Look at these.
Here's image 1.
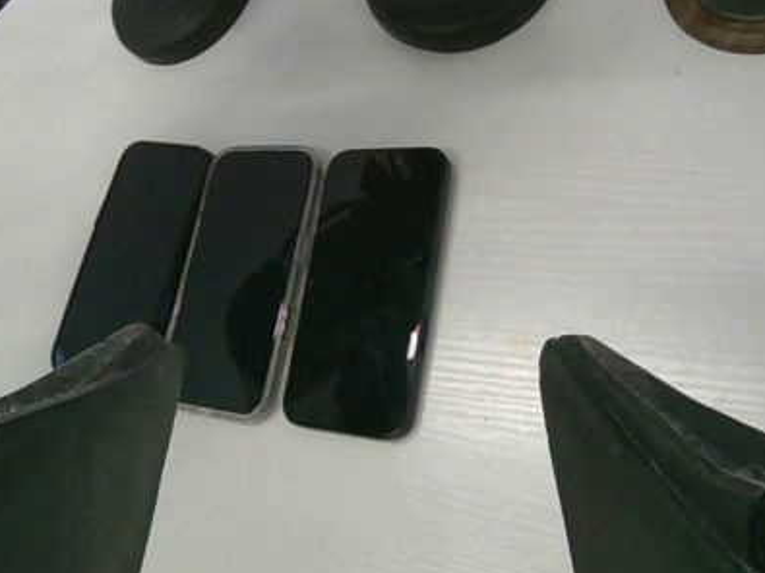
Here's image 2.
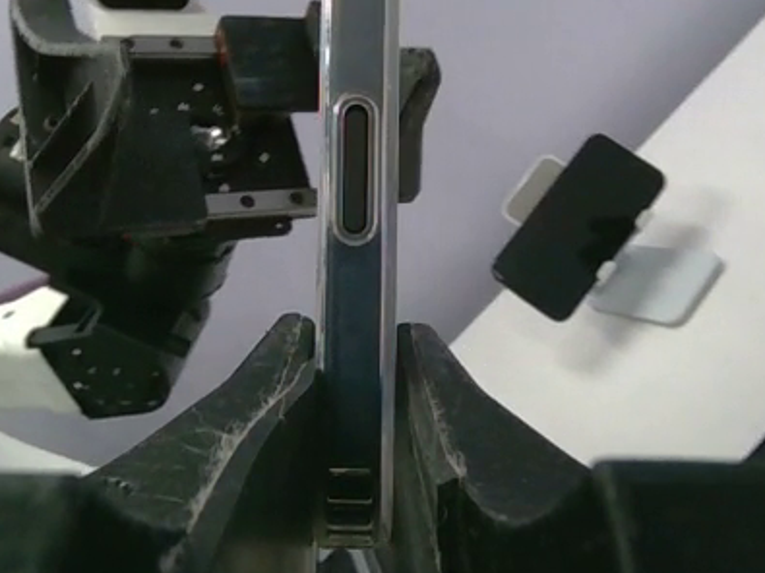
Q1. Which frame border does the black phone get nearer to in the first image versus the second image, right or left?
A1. left

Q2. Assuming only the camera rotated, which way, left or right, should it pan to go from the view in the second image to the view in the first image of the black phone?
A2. right

